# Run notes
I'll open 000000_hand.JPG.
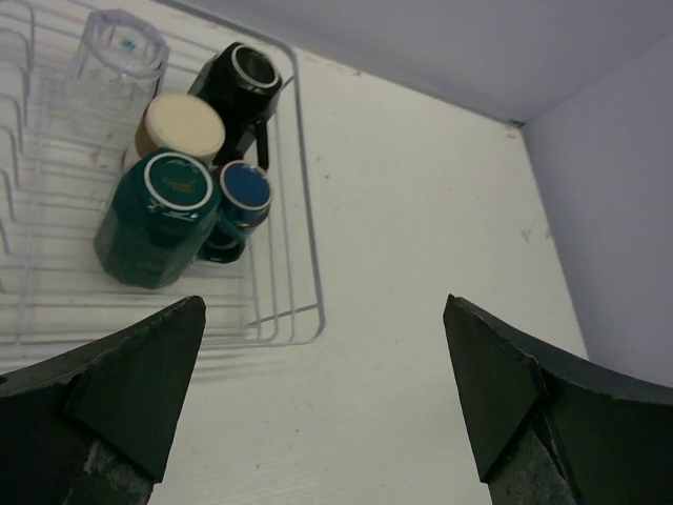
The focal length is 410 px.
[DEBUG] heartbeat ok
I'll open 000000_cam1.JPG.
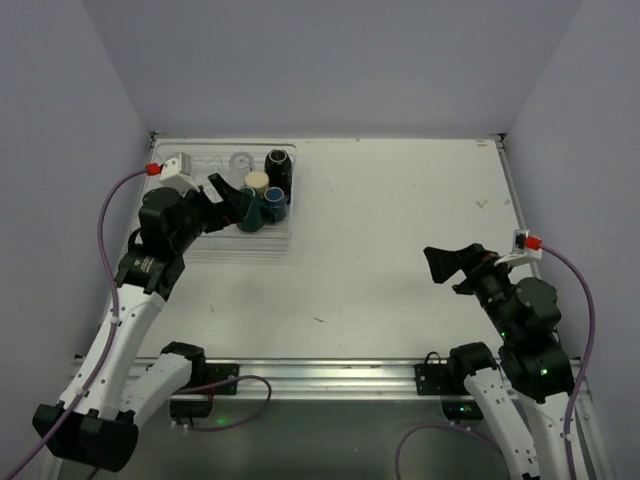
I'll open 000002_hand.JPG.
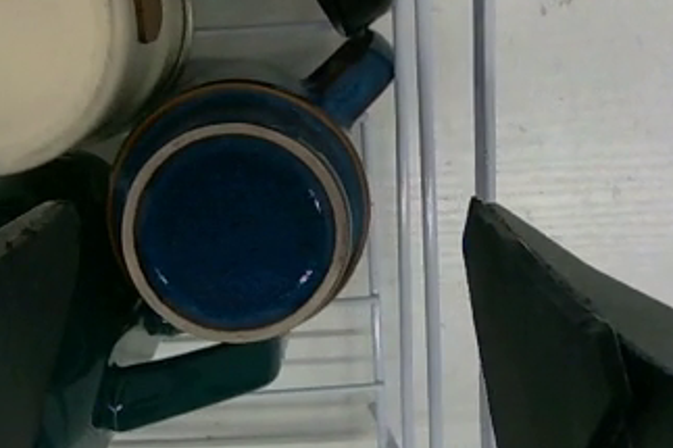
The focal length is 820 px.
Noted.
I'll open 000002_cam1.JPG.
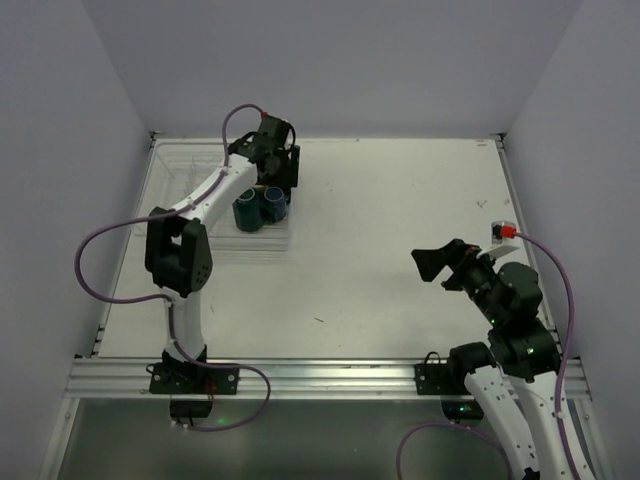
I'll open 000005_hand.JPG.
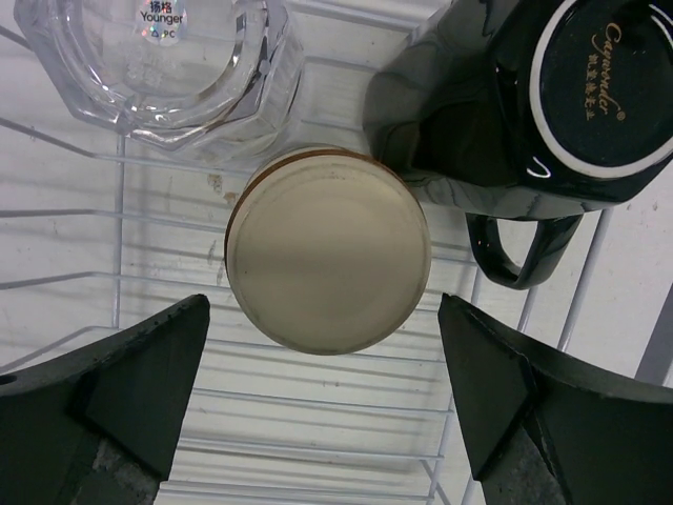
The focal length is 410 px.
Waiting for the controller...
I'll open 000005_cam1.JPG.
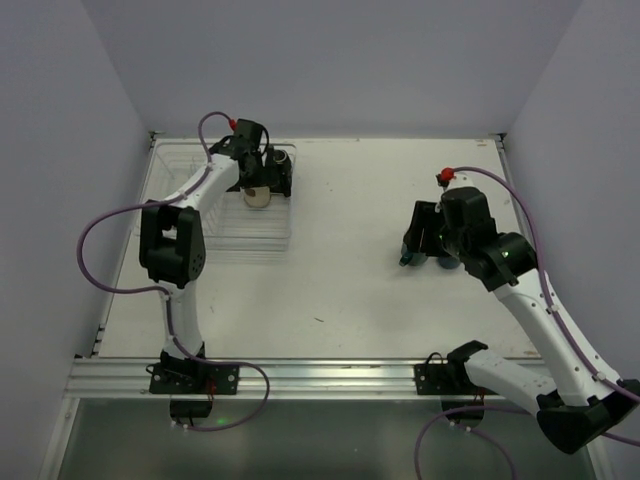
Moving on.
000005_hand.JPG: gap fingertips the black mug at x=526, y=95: 9.6 cm
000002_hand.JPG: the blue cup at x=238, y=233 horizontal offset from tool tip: Left: 0.7 cm
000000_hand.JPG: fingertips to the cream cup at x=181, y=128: 26.4 cm
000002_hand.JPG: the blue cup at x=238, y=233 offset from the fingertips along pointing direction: 2.1 cm
